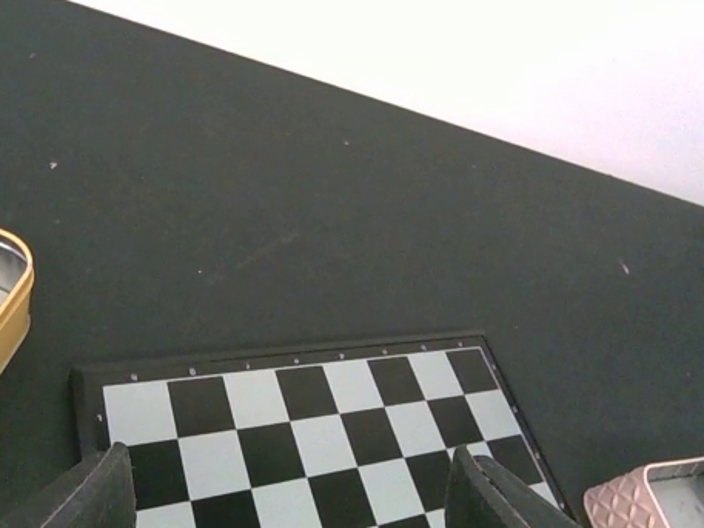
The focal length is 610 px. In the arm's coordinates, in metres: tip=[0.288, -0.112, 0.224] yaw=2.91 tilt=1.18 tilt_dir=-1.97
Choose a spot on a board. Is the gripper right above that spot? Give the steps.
Board: pixel (291, 467)
Spot straight below the gripper: below the image
Error right in the image ~ 0.076 m
Error up in the image ~ 0.091 m
Image right, in the arm's axes = (cos(yaw), sin(yaw)) = (cos(2.91), sin(2.91)) = (-0.973, 0.230)
Image up, in the arm's axes = (-sin(yaw), cos(yaw)) = (-0.230, -0.973)
Move = error right * image right + error up * image up = 0.076 * (-0.973, 0.230) + 0.091 * (-0.230, -0.973) = (-0.095, -0.071) m
Target = tip + move = (0.288, -0.112) + (-0.095, -0.071) = (0.193, -0.183) m
Length of the move = sqrt((-0.095)**2 + (-0.071)**2) = 0.119 m
Lined up (within 0.02 m)? 0.119 >= 0.02, so no
